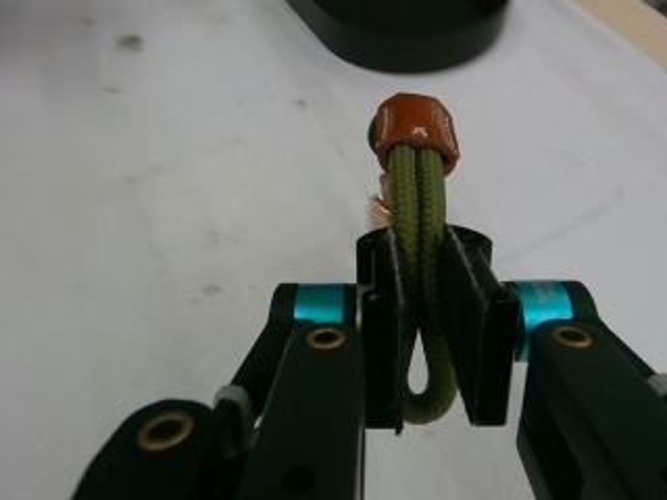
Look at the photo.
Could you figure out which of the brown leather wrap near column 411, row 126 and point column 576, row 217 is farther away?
Point column 576, row 217, I'd say.
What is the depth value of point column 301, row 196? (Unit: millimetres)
It's about 268 millimetres away.
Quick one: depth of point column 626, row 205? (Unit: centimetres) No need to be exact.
Estimated at 24 centimetres.
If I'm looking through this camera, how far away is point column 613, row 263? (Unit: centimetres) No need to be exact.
That's 23 centimetres.
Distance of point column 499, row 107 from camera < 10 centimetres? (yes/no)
no
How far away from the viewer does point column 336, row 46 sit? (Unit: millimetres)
The camera is 327 millimetres from point column 336, row 46.
